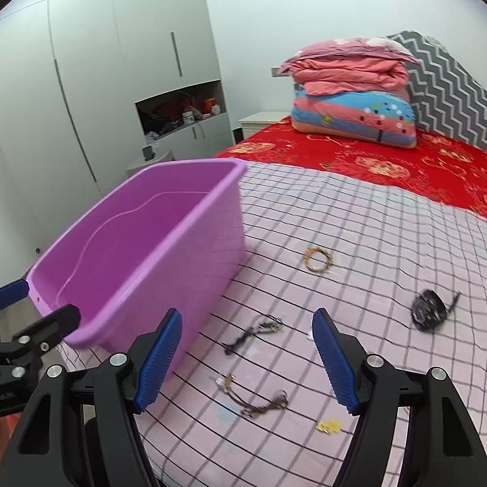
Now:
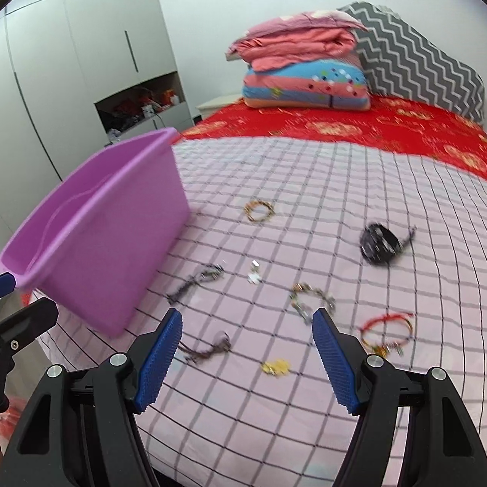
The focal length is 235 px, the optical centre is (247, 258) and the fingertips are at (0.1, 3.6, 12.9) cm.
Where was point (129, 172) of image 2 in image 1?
[208, 208]
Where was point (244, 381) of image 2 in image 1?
[298, 437]
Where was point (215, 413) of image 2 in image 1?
[267, 464]
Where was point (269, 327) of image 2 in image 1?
[325, 387]
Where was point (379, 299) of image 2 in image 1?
[423, 365]
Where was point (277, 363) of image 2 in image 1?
[330, 423]
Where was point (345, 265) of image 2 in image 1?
[397, 329]
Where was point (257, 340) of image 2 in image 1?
[313, 399]
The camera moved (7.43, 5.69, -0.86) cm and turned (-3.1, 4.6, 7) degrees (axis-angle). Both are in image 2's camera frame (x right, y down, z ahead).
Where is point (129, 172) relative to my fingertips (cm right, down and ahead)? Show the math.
Match in image 1: (208, 208)
Lens distortion: too large to triangulate
Depth by eye ~ 26.2 cm
Right of the camera ~ -15.2 cm
Down from the camera ~ -11.2 cm
From the fingertips = (right, down, depth) - fingertips = (-15.2, -11.2, 26.2) - (0.1, 3.6, 12.9) = (-15.3, -14.8, 13.3) cm
Is that point where the fingertips would close? no
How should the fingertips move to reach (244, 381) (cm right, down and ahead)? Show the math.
Match in image 1: (298, 437)
Lens distortion: too large to triangulate
Depth by eye ~ 25.1 cm
Right of the camera ~ -0.3 cm
Down from the camera ~ 14.6 cm
From the fingertips = (right, down, depth) - fingertips = (-0.3, 14.6, 25.1) - (0.1, 3.6, 12.9) = (-0.4, 11.0, 12.2) cm
Is that point where the fingertips would close? no
